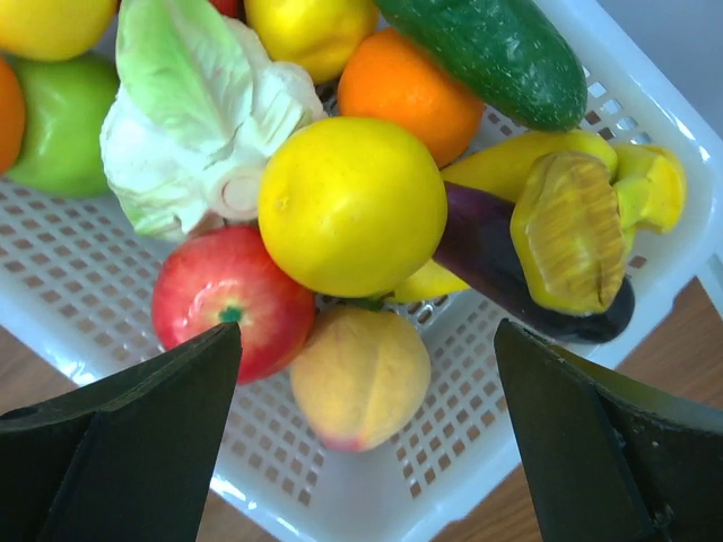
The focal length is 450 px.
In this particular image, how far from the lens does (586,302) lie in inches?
5.88

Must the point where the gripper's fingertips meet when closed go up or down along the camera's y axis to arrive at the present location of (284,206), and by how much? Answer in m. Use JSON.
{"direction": "up", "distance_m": 0.046}

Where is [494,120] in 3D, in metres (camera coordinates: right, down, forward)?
(0.075, -0.096, 0.269)

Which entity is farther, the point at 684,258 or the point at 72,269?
the point at 72,269

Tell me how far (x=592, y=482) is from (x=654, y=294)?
14.1cm

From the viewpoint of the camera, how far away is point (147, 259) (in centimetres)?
26.7

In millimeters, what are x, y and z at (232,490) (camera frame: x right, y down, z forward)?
(-64, 98, 204)

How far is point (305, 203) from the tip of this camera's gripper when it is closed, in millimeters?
54

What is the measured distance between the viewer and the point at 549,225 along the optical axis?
144 millimetres

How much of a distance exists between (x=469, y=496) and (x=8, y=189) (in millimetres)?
276

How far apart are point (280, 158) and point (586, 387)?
0.446ft

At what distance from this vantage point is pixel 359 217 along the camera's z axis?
16.3 centimetres

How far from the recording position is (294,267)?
18.0 cm

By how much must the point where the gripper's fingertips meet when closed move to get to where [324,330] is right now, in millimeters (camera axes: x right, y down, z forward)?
(-23, 9, 84)

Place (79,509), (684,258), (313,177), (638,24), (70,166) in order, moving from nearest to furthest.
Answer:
(79,509), (313,177), (684,258), (70,166), (638,24)

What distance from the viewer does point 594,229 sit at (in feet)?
0.485

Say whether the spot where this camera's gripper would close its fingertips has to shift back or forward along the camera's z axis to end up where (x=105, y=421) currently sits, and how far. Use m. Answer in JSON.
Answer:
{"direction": "back", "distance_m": 0.075}

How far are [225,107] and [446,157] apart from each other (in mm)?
111

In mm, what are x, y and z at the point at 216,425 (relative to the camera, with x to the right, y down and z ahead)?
(-45, 42, 128)

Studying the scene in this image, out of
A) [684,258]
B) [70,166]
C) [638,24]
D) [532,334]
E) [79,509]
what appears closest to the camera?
[79,509]

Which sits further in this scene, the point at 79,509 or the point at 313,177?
the point at 313,177

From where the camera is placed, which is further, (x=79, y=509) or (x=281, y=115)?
(x=281, y=115)

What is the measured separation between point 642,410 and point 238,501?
0.616ft

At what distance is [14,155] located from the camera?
19.4cm

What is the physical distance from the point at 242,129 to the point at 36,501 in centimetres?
16.5

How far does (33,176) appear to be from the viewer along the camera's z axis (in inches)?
8.29

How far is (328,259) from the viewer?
0.558ft
